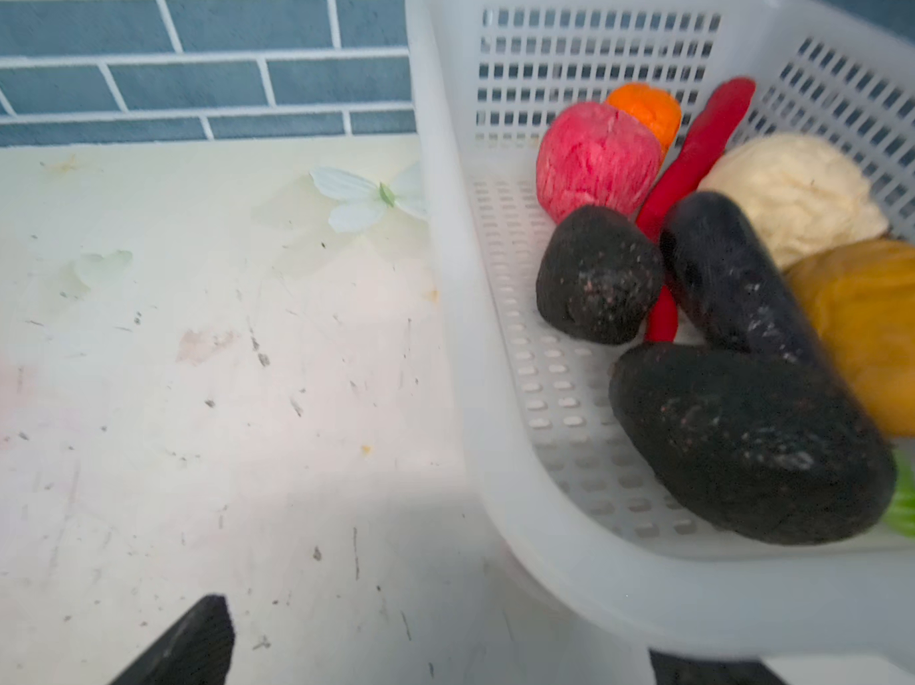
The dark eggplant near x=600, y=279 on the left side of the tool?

no

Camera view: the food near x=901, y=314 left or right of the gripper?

Right, I think.

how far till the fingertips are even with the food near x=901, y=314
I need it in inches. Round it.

Approx. 4 in.

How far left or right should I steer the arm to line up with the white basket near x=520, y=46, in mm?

Estimate: 65 mm to the right.

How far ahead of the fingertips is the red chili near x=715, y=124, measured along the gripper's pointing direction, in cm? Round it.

Roughly 28 cm ahead of the tips.

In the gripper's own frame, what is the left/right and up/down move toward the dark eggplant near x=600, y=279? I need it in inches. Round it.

You'd move 3 in to the right and 1 in up.

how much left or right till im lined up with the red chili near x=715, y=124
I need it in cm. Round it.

About 20 cm to the right.

